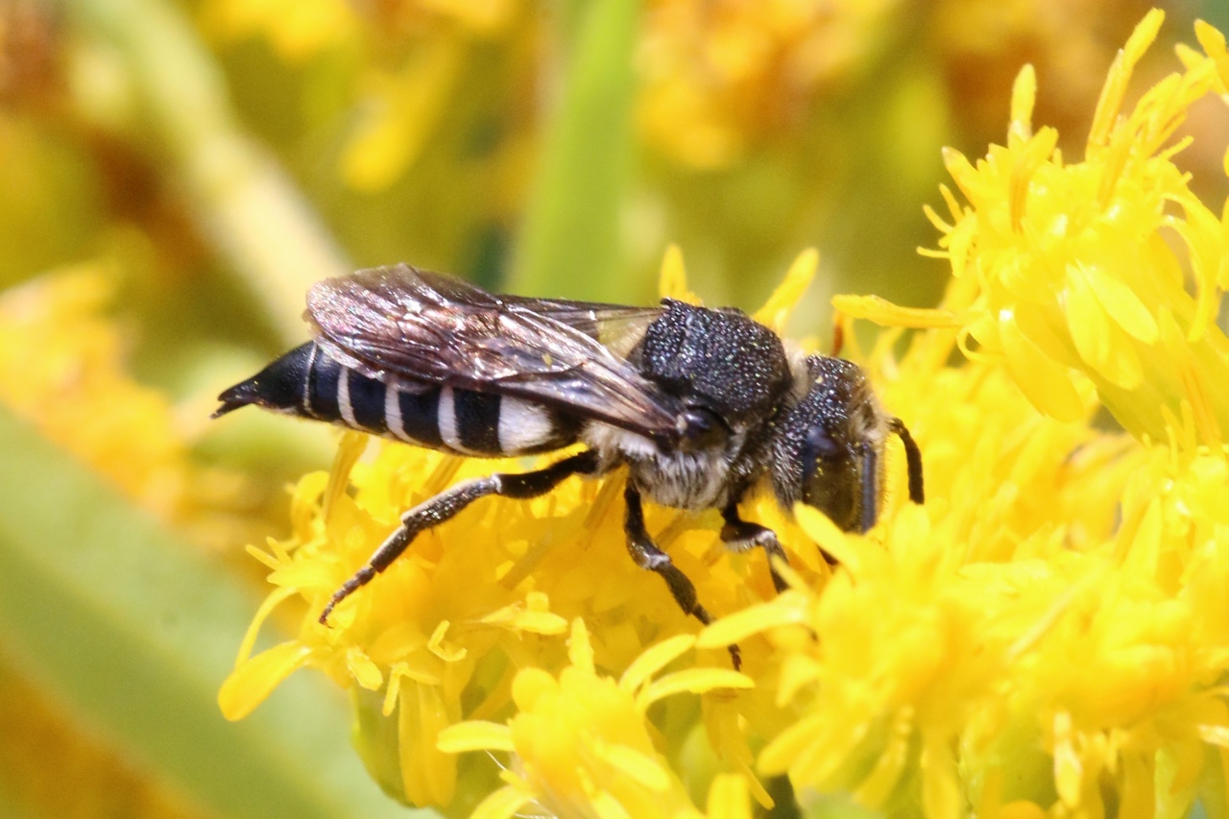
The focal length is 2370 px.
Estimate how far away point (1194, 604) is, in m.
0.032
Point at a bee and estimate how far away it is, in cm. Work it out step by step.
Location: (592, 397)
Edge pixels: (224, 393), (917, 461)
Span in the image = sqrt((917 - 224)**2 + (461 - 393)**2) = 696 px
True span ~ 1.1 cm
Depth = focal length * true span / span in the image = 2370 * 1.1 / 696 = 3.7 cm
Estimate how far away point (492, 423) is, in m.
0.038
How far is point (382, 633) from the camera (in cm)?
3.5
